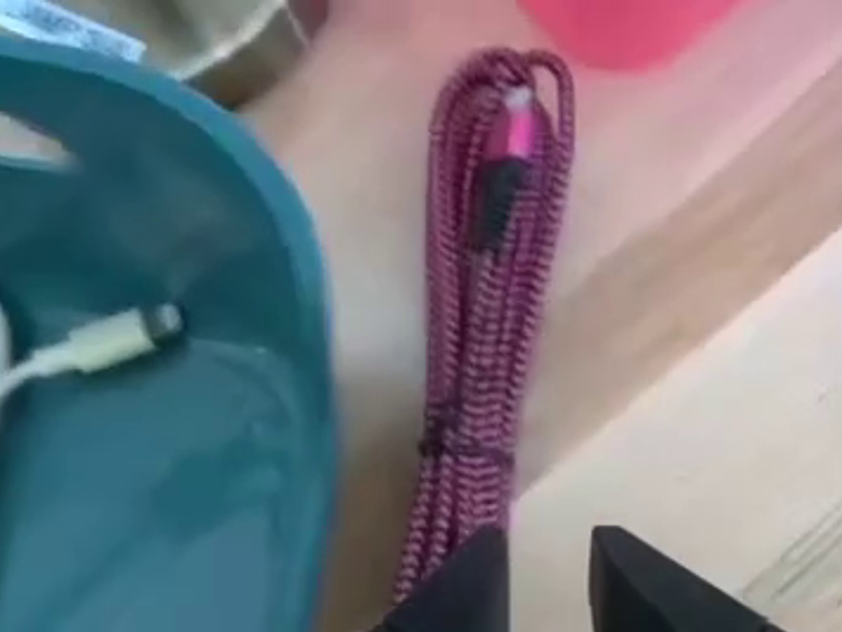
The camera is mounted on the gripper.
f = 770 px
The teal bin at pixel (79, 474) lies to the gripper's left.
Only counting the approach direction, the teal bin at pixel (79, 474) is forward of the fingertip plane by 55 millimeters.
